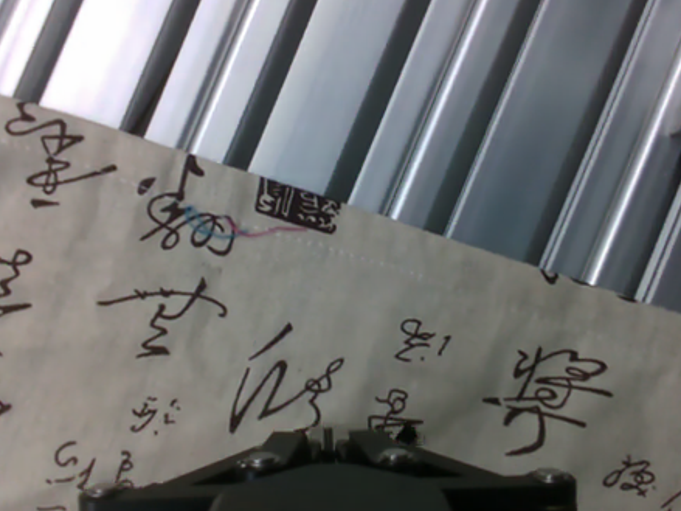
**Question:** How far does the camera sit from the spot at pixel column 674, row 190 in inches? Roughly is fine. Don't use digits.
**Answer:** eleven inches

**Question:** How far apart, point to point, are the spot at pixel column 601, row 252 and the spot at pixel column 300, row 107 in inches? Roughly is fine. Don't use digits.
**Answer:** five inches

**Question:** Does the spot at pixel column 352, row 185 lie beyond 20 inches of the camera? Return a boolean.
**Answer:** false

